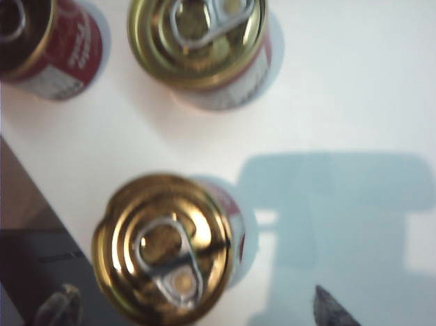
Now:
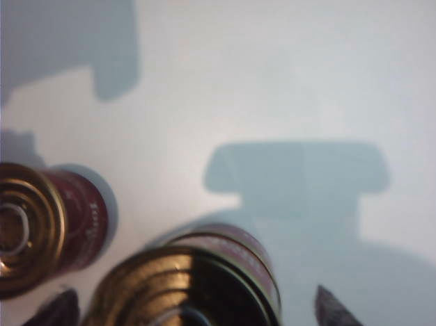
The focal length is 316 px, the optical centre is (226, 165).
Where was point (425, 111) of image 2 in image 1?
out of view
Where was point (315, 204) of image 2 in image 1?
out of view
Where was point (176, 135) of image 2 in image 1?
out of view
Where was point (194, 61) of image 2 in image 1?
out of view
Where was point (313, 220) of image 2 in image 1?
out of view
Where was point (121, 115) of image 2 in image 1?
out of view
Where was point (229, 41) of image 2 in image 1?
out of view
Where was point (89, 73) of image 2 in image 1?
out of view
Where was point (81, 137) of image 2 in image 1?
out of view
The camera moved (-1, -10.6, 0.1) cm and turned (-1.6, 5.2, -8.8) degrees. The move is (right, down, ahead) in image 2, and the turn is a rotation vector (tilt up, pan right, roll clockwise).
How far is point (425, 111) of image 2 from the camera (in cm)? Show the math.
Match in image 1: out of view, so can't triangulate
Depth ≈ 14.5 cm
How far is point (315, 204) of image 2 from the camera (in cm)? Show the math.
Match in image 1: out of view, so can't triangulate
Depth ≈ 14.8 cm
